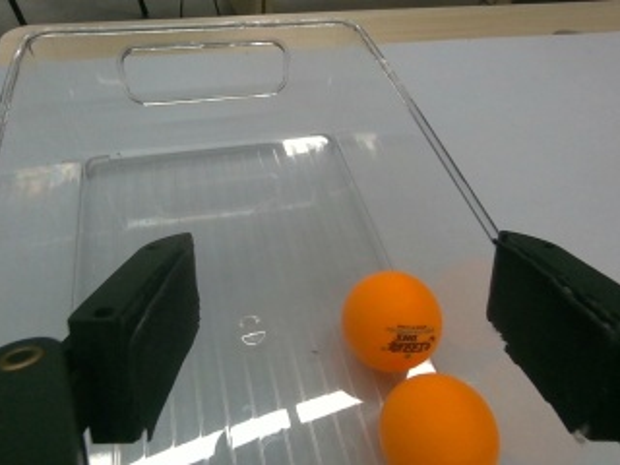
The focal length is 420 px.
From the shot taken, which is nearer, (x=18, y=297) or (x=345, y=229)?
(x=18, y=297)

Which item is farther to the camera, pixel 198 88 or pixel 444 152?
pixel 198 88

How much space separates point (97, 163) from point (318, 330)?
15.8cm

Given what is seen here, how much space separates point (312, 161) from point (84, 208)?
13.0 centimetres

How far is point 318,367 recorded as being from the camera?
0.597ft

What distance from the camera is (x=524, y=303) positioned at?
0.09 metres

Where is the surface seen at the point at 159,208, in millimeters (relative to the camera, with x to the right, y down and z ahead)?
(-81, -13, 223)

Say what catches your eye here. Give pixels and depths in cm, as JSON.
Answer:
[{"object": "bin floor", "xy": [212, 204], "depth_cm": 22.9}, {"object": "balls", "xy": [394, 320], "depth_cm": 15.7}]

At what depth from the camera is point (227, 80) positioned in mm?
296

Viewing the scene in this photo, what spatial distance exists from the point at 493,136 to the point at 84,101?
25.6 cm

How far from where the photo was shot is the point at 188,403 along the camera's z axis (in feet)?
0.55

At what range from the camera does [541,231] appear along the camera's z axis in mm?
243

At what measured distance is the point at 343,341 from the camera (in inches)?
7.48

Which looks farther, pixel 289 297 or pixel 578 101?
pixel 578 101

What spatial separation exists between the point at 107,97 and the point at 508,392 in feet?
0.79

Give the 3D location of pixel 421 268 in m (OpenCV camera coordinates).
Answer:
(0.057, 0.019, 0.218)

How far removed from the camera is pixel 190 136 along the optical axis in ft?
0.84

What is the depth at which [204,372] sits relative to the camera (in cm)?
17.5
